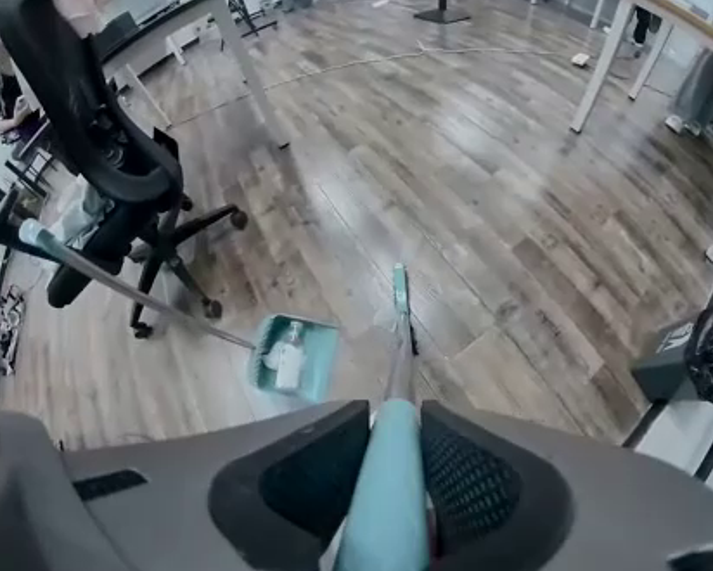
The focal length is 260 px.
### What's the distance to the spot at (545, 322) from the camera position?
680 millimeters.

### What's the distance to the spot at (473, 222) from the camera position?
854 millimeters.

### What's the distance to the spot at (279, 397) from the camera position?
793 millimeters.

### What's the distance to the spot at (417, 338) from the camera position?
762 millimeters.

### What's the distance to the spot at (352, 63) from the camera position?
1471 millimeters.

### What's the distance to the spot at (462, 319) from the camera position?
749 millimeters.

